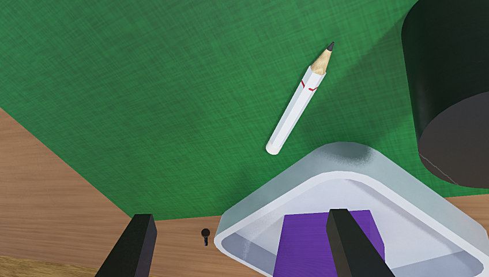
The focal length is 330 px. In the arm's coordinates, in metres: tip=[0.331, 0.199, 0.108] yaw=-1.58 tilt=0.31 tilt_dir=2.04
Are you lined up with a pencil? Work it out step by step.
Pencil: pixel (299, 101)
Where the gripper would land: (286, 64)
Offset right in the image: about 0.011 m
Offset up in the image: about -0.017 m
Image right, in the arm's axes = (cos(yaw), sin(yaw)) = (cos(-1.58), sin(-1.58)) = (-0.009, -1.000)
Image up, in the arm's axes = (-sin(yaw), cos(yaw)) = (1.000, -0.009)
Move = offset right * image right + offset up * image up = 0.011 * (-0.009, -1.000) + (-0.017) * (1.000, -0.009) = (-0.017, -0.011) m
New position = tip + move = (0.331, 0.199) + (-0.017, -0.011) = (0.314, 0.188) m
Length of the move = sqrt((-0.017)^2 + (-0.011)^2) = 0.02025 m
Lined up (within 0.02 m)? 0.02025 >= 0.02, so no
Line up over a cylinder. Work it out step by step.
Cylinder: pixel (450, 87)
Where the gripper would land: (286, 64)
Offset right in the image: about 0.058 m
Offset up in the image: about 0.045 m (as if seen from straight overhead; perspective puts the point's pixel below the landing spot)
Image right, in the arm's axes = (cos(yaw), sin(yaw)) = (cos(-1.58), sin(-1.58)) = (-0.009, -1.000)
Image up, in the arm's axes = (-sin(yaw), cos(yaw)) = (1.000, -0.009)
Move = offset right * image right + offset up * image up = 0.058 * (-0.009, -1.000) + 0.045 * (1.000, -0.009) = (0.044, -0.058) m
New position = tip + move = (0.331, 0.199) + (0.044, -0.058) = (0.375, 0.141) m
Length of the move = sqrt(0.044^2 + (-0.058)^2) = 0.073 m
Lined up already (within 0.02 m)? 0.073 >= 0.02, so no
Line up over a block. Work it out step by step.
Block: pixel (313, 244)
Where the gripper would land: (286, 64)
Offset right in the image: about 0.038 m
Offset up in the image: about -0.138 m
Image right, in the arm's axes = (cos(yaw), sin(yaw)) = (cos(-1.58), sin(-1.58)) = (-0.009, -1.000)
Image up, in the arm's axes = (-sin(yaw), cos(yaw)) = (1.000, -0.009)
Move = offset right * image right + offset up * image up = 0.038 * (-0.009, -1.000) + (-0.138) * (1.000, -0.009) = (-0.138, -0.037) m
New position = tip + move = (0.331, 0.199) + (-0.138, -0.037) = (0.193, 0.162) m
Length of the move = sqrt((-0.138)^2 + (-0.037)^2) = 0.143 m
Lined up already (within 0.02 m)? 0.143 >= 0.02, so no
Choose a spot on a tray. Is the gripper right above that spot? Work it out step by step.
Tray: pixel (391, 221)
Where the gripper would land: (286, 64)
Offset right in the image: about 0.096 m
Offset up in the image: about -0.129 m
Image right, in the arm's axes = (cos(yaw), sin(yaw)) = (cos(-1.58), sin(-1.58)) = (-0.009, -1.000)
Image up, in the arm's axes = (-sin(yaw), cos(yaw)) = (1.000, -0.009)
Move = offset right * image right + offset up * image up = 0.096 * (-0.009, -1.000) + (-0.129) * (1.000, -0.009) = (-0.130, -0.095) m
New position = tip + move = (0.331, 0.199) + (-0.130, -0.095) = (0.201, 0.104) m
Length of the move = sqrt((-0.130)^2 + (-0.095)^2) = 0.161 m
Lined up (within 0.02 m)? 0.161 >= 0.02, so no
